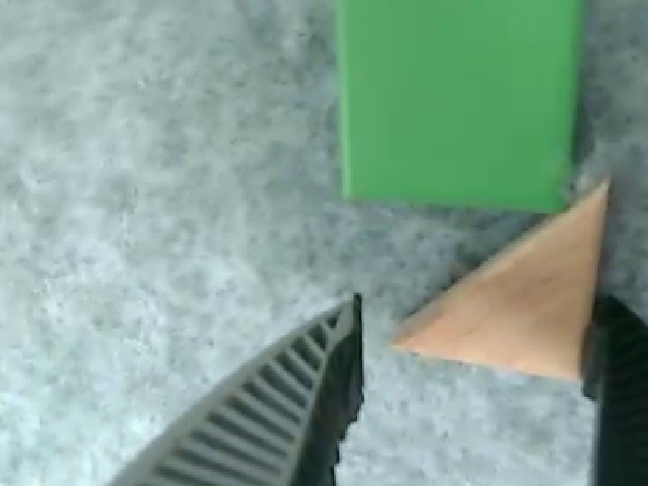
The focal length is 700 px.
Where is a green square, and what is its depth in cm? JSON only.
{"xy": [457, 56], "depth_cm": 10.0}
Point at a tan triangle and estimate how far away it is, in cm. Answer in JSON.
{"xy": [516, 315], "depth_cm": 11.2}
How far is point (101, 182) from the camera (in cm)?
13.3
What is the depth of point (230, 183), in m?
0.13
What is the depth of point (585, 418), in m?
0.12
